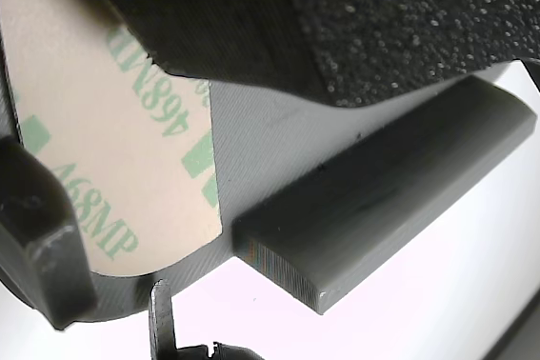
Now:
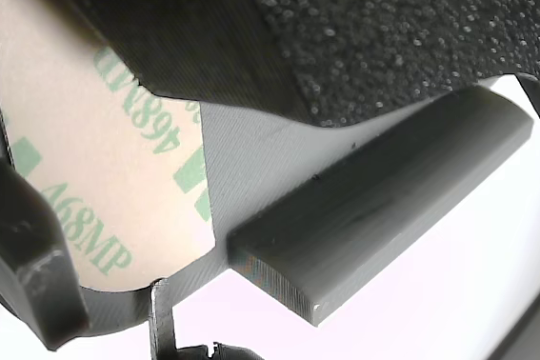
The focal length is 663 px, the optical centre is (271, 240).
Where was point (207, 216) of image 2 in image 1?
[214, 202]
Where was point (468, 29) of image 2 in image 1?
[484, 11]
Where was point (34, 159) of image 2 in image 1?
[44, 137]
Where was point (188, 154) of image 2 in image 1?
[196, 138]
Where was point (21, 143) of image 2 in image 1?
[31, 121]
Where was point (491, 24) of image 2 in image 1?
[507, 7]
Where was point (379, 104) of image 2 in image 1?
[394, 84]
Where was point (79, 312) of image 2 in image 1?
[89, 289]
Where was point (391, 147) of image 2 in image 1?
[396, 138]
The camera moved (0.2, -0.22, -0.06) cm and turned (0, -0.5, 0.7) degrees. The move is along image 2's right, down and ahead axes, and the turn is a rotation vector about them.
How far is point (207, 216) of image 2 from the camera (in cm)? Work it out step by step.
Same point in image 1: (214, 202)
Lens distortion: small
With the camera's turn undone = (214, 202) rotated by (0, 0.5, -0.7) degrees = (219, 203)
Parallax in y = 203 - 216 = -13 px
Pixels from centre = 203 - 240 = -37 px
Depth = (focal length * move down - pixels from centre * move ahead) / parallax = (663 * (-0.22) - (-37) * (-0.06)) / (-13) = (-145.86 - 2.22) / (-13) = -148.08 / (-13) = 11.4 cm
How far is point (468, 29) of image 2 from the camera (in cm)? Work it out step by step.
Same point in image 1: (484, 11)
Lens distortion: too large to triangulate
Estimated depth: about 5.7 cm
